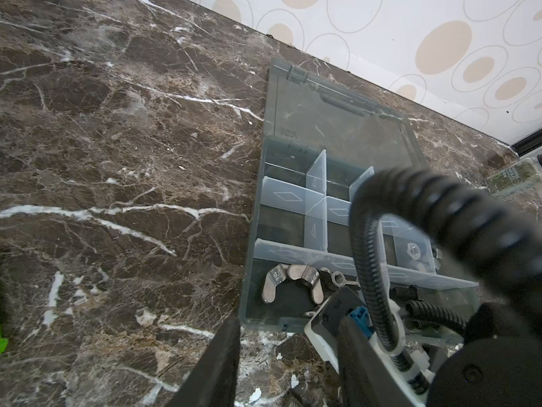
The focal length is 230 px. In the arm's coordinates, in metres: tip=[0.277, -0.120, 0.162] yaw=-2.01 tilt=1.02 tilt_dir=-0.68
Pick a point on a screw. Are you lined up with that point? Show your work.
Screw: at (472, 373)
Going straight down, the gripper lands at: (226, 338)
Offset right in the picture ≈ 0.064 m
Offset up in the picture ≈ -0.013 m
Picture right, in the arm's axes = (cos(yaw), sin(yaw)) = (cos(-2.01), sin(-2.01)) = (-0.425, -0.905)
Picture up, in the arm's axes = (-sin(yaw), cos(yaw)) = (0.905, -0.425)
Move = offset right × picture right + offset up × picture up = 0.064 × (-0.425, -0.905) + (-0.013) × (0.905, -0.425) = (-0.039, -0.052) m
New position = tip + move = (0.277, -0.120) + (-0.039, -0.052) = (0.238, -0.172) m
Length of the move = √((-0.039)² + (-0.052)²) = 0.065 m
Lined up (within 0.02 m)? 0.065 ≥ 0.02, so no
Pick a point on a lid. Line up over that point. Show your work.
Lid: at (319, 116)
Going straight down, the gripper lands at: (226, 338)
Offset right in the picture ≈ 0.121 m
Offset up in the picture ≈ 0.316 m
Picture right, in the arm's axes = (cos(yaw), sin(yaw)) = (cos(-2.01), sin(-2.01)) = (-0.425, -0.905)
Picture up, in the arm's axes = (-sin(yaw), cos(yaw)) = (0.905, -0.425)
Move = offset right × picture right + offset up × picture up = 0.121 × (-0.425, -0.905) + 0.316 × (0.905, -0.425) = (0.235, -0.244) m
New position = tip + move = (0.277, -0.120) + (0.235, -0.244) = (0.512, -0.364) m
Length of the move = √(0.235² + (-0.244)²) = 0.339 m
Already lined up (within 0.02 m)? 0.339 ≥ 0.02, so no
